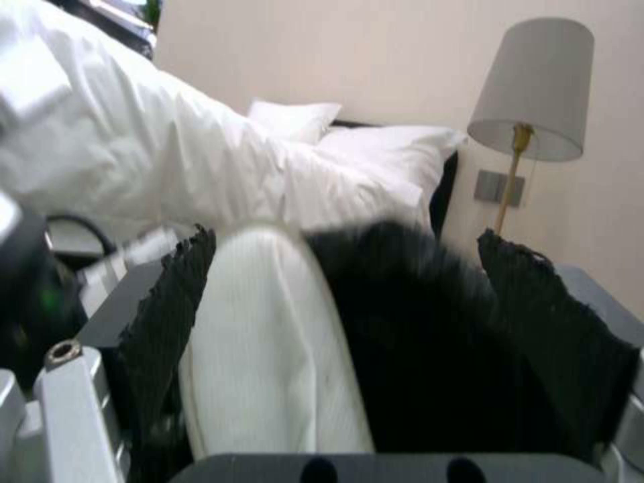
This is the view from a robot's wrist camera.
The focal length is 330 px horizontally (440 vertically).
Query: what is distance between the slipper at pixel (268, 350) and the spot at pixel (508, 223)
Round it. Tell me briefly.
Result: That's roughly 131 cm.
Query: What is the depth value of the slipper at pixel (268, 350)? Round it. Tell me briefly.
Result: Around 20 cm.
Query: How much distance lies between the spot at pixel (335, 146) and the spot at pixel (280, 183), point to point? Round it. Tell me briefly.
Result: ~91 cm
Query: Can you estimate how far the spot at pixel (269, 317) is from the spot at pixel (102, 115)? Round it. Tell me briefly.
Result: About 39 cm.
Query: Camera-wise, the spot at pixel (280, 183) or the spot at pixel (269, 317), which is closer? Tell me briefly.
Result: It's the spot at pixel (269, 317).
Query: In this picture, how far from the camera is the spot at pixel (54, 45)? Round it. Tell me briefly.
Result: It's about 41 cm away.
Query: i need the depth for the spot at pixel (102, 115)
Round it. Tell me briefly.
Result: It's about 44 cm away.
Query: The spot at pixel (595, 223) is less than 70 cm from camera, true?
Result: no
